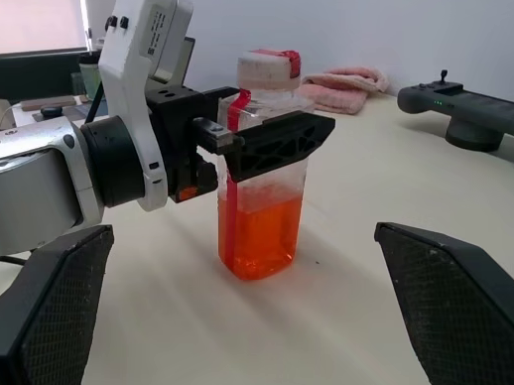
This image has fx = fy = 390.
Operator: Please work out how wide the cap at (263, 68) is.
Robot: Roughly 2.2cm.
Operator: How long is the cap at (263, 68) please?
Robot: Roughly 3.5cm.
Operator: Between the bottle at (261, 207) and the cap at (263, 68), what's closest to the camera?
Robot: The cap.
